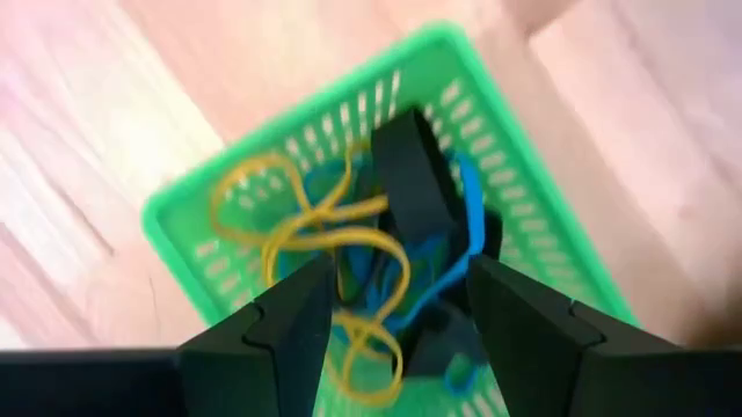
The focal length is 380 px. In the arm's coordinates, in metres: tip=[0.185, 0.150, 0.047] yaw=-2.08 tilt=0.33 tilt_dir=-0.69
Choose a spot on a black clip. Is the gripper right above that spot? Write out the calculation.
Black clip: pixel (413, 184)
Spot straight below the gripper: (393, 254)
Offset right in the image ~ 0.006 m
Offset up in the image ~ 0.025 m
Image right, in the arm's axes = (cos(yaw), sin(yaw)) = (cos(-2.08), sin(-2.08)) = (-0.487, -0.873)
Image up, in the arm's axes = (-sin(yaw), cos(yaw)) = (0.873, -0.487)
Move = offset right * image right + offset up * image up = 0.006 * (-0.487, -0.873) + 0.025 * (0.873, -0.487) = (0.019, -0.017) m
Goal = tip + move = (0.185, 0.150) + (0.019, -0.017) = (0.204, 0.133) m
Length of the move = sqrt(0.019**2 + (-0.017)**2) = 0.025 m
Lined up (within 0.02 m)? 0.025 >= 0.02, so no
